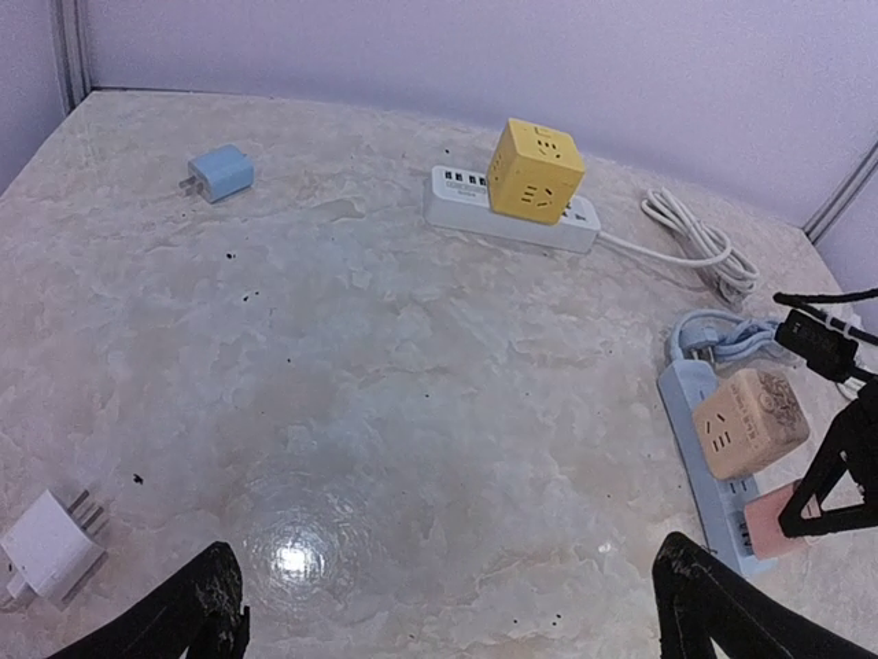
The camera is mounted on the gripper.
If a sensor reports each object's distance from the lens in meters, which reading would be lower, the beige patterned cube plug at (751, 419) or the white power strip? Answer: the beige patterned cube plug
If the gripper moved right, as seen from its wrist camera, would that carry it toward the pink plug at (773, 519)? Answer: yes
A person stands in front of the camera, facing it. Which of their hands, right or left, is farther from the white plug at (48, 545)? Answer: left
In a horizontally flipped copy of this photo, is the white plug at (48, 545) to the right or left of the pink plug at (773, 519)? Answer: right
If a second camera were placed far out along the first camera's view direction, facing back at it, which object would it see as more distant, the white plug at (48, 545) or the white power strip? Answer: the white plug
If the yellow cube at (535, 170) is ranked as less distant from the camera than the white plug at (48, 545), is that ranking wrong or correct? Answer: wrong
